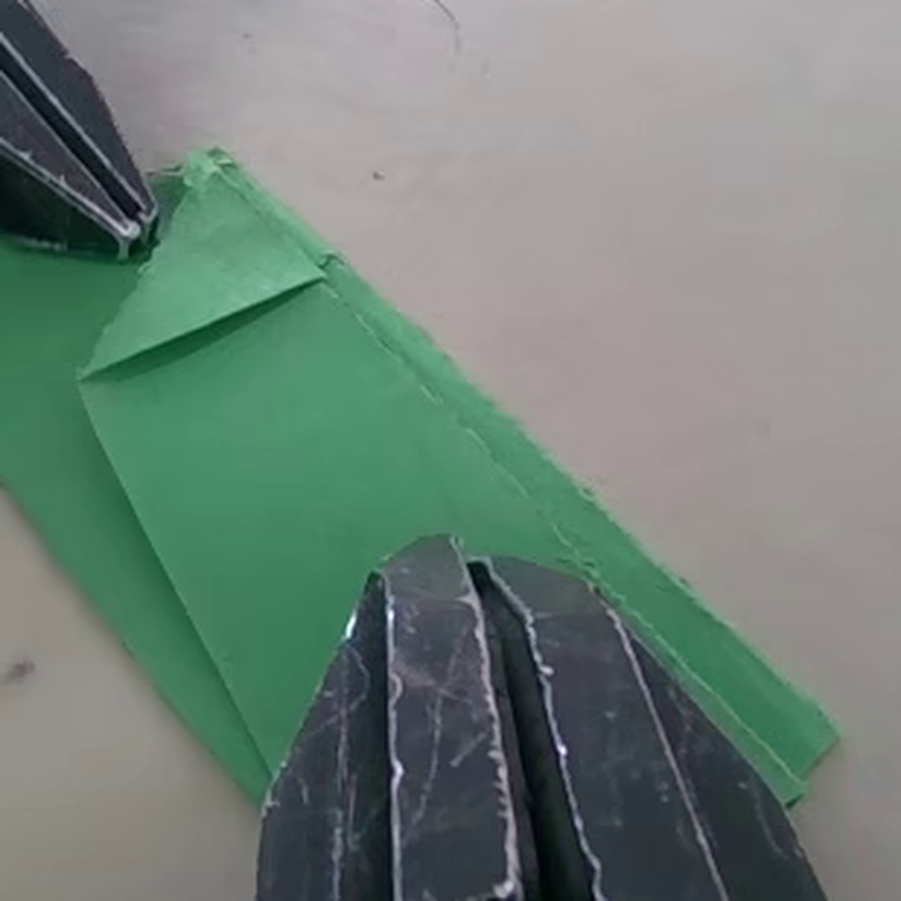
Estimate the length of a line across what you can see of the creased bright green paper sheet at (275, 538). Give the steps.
Physical span ~ 4.5 cm
Endpoints: (149, 673), (445, 359)
Span in pixels = sqrt((445 - 149)**2 + (673 - 359)**2) = 432 px
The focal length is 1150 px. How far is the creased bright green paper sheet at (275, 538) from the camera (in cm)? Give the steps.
Distance = focal length * physical span / span in pixels = 1150 * 4.5 / 432 = 12.0 cm
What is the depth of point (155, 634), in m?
0.112
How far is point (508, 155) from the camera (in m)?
0.139
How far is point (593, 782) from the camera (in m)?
0.066
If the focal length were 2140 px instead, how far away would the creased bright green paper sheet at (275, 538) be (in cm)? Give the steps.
Distance = focal length * physical span / span in pixels = 2140 * 4.5 / 432 = 22.3 cm
